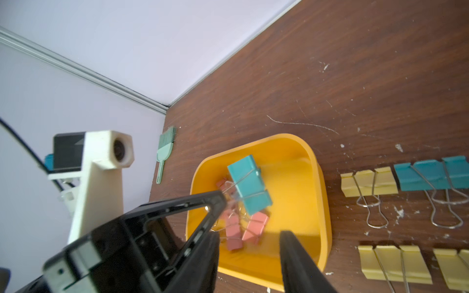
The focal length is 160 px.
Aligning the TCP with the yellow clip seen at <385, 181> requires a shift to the right.
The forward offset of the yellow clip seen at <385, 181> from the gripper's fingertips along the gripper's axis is 0.08 meters.
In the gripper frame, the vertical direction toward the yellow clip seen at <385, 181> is down.
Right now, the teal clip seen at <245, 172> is 0.07 meters from the gripper tips.
